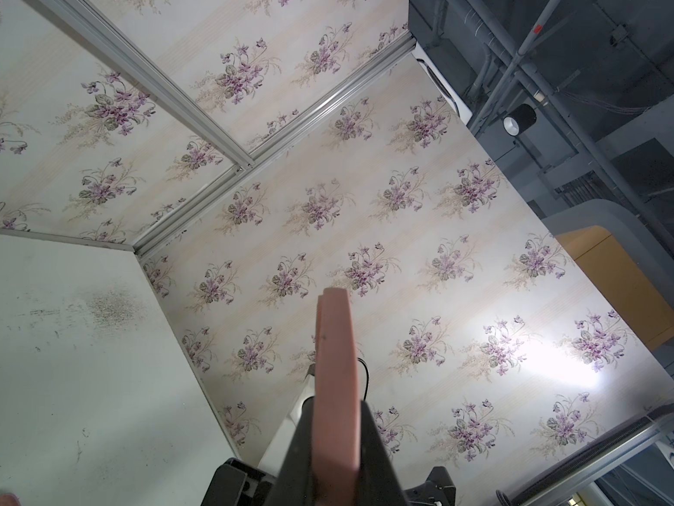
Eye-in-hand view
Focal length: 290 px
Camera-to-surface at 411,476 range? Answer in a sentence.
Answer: It's roughly 29.1 in from the lens.
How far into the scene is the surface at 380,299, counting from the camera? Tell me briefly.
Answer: Around 31.1 in.
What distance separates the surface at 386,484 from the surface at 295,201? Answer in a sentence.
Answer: It comes to 31.8 in.
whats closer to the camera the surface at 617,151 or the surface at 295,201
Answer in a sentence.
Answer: The surface at 295,201 is closest.
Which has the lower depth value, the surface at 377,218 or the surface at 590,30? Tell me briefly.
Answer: the surface at 377,218
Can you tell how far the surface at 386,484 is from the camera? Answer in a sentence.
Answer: Its depth is about 2.4 in.
